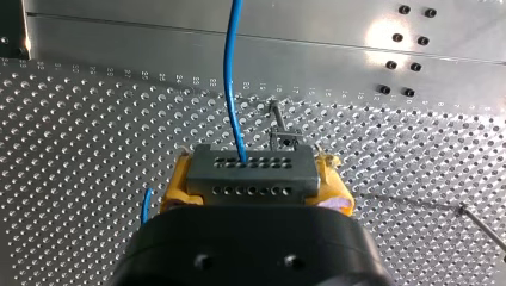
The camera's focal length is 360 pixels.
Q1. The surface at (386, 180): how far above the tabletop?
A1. around 0 millimeters

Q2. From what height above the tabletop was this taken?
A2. around 425 millimeters

